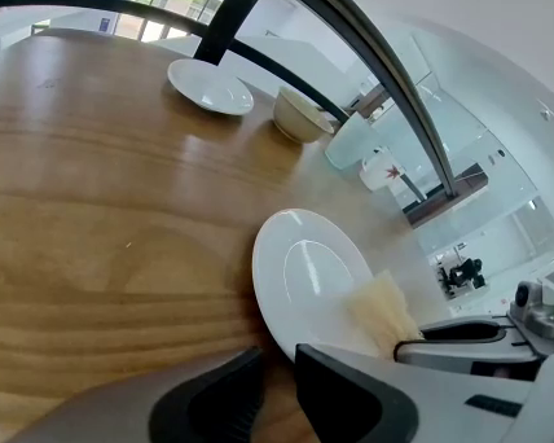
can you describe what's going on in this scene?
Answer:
a wrist or gripper camera looks over a wooden table with some dishes on it, and black gripper jaws show at the bottom edge. another gripper on the right is by a pale yellow, spongy-looking piece that's against a white plate. behind the table there's a bright room with white walls and glass.
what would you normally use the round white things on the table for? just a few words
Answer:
serving food
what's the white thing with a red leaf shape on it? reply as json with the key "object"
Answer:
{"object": "mug"}
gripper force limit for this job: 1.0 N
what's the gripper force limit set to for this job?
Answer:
the gripper force limit is 1.0 N.
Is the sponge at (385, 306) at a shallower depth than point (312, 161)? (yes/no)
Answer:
yes
